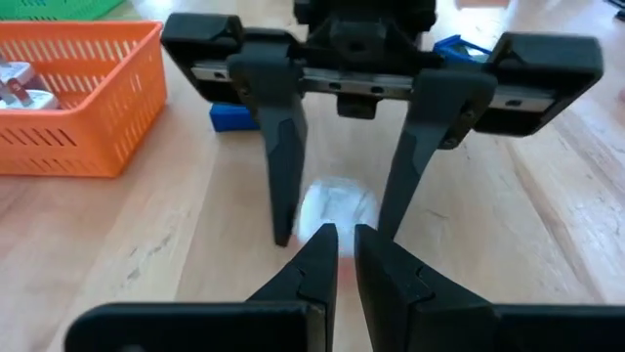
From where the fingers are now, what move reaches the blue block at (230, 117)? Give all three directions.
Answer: Left 6.8 cm, up 2.1 cm, forward 12.1 cm.
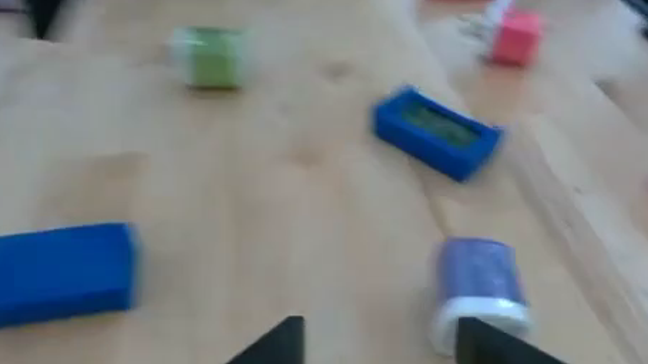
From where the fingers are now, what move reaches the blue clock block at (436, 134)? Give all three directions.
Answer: Right 4.0 cm, up 3.2 cm, forward 14.6 cm.
